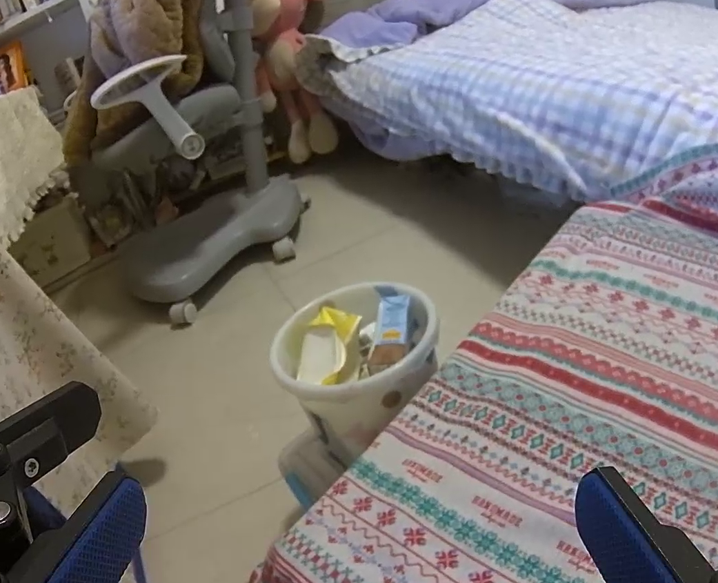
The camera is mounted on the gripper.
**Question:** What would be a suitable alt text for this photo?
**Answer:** A white bin of discarded packaging stands on a bedroom floor beside a cloth-covered surface.

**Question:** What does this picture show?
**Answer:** A gripper's view of a bedroom with a white bin holding discarded packaging, a patterned cloth in front, a grey wheeled chair base and a bed with a checkered cover.

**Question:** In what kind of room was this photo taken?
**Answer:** A bedroom

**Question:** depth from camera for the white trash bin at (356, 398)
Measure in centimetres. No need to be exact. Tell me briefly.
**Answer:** In this image, the depth of the white trash bin at (356, 398) is roughly 47 centimeters.

